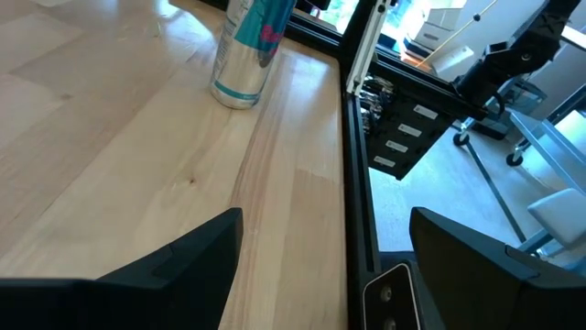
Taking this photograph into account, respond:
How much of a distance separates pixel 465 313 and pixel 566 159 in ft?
9.189

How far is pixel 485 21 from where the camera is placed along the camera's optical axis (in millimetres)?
2424

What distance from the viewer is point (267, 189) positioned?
0.239m

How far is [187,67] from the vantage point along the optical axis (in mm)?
316

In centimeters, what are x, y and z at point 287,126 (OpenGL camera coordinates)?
(-0.8, 4.3, -30.8)

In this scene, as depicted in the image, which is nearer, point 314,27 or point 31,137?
point 31,137

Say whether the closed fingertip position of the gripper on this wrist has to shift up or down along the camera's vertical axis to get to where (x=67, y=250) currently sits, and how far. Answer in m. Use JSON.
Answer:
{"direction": "down", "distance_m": 0.025}

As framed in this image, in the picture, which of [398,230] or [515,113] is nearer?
[398,230]

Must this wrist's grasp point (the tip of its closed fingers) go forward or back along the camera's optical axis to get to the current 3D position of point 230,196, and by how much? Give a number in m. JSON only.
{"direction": "forward", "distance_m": 0.110}

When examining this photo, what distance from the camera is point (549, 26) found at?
439 mm

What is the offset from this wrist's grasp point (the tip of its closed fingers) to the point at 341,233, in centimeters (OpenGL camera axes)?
(2.6, -3.3, -12.7)

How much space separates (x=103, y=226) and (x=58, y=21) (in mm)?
245

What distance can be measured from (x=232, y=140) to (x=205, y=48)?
16.3 cm

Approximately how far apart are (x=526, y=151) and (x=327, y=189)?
10.084 ft

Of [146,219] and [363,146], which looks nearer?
[146,219]

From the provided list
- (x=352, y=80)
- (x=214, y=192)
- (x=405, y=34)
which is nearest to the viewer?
(x=214, y=192)

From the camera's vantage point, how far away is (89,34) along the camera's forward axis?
29.2 centimetres

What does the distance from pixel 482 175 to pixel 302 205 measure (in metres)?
2.440

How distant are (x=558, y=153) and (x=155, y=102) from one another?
9.311 feet

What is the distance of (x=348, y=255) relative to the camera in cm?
22.6

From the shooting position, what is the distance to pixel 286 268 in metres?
0.197

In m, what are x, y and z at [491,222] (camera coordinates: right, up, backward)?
(1.205, -0.332, -1.812)

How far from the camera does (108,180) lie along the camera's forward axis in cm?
19.2

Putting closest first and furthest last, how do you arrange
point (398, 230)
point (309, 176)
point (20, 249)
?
1. point (20, 249)
2. point (309, 176)
3. point (398, 230)

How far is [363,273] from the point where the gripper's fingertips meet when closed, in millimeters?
120

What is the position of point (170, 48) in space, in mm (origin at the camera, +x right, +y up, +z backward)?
(-139, 134, -329)

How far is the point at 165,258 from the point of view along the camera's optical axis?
0.219 ft
